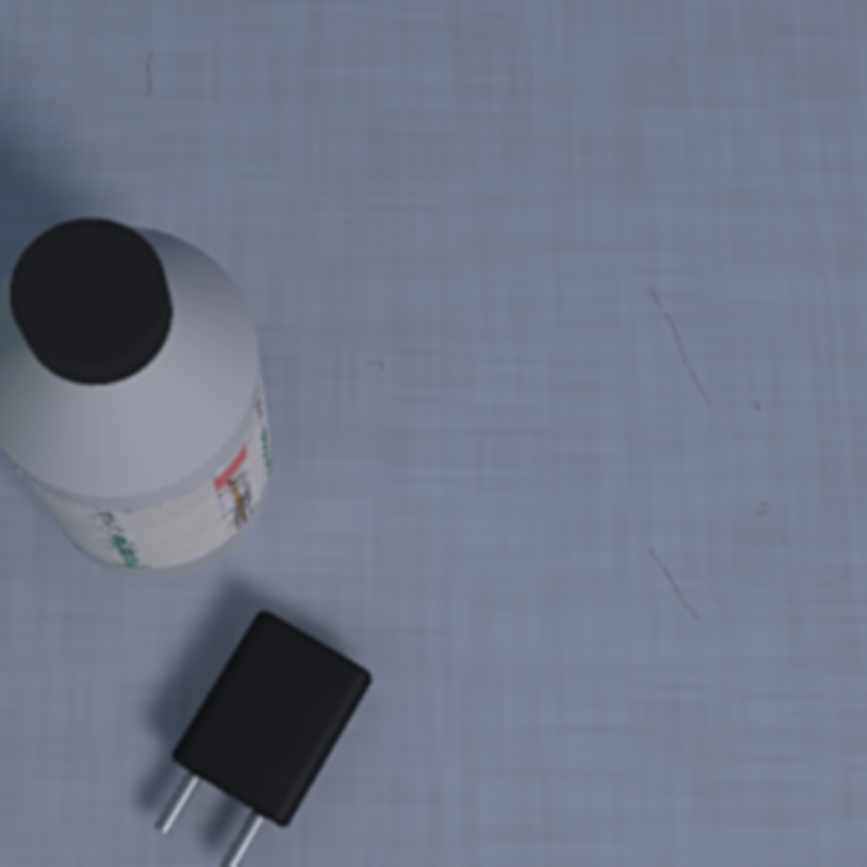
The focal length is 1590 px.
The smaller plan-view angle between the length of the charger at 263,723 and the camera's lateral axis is 60°.
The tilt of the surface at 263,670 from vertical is 90°.
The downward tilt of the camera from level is 74°.
